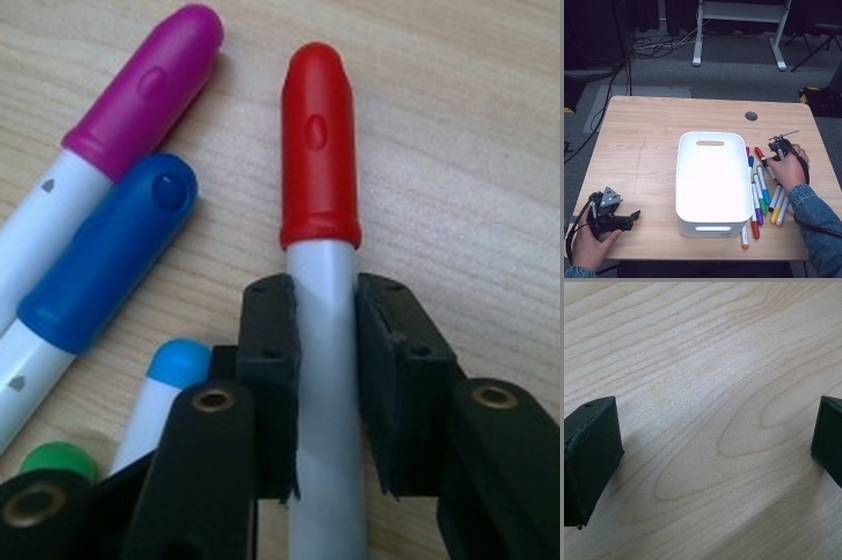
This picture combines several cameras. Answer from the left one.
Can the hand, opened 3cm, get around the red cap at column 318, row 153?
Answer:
yes
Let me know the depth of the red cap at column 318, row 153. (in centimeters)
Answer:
9.1cm
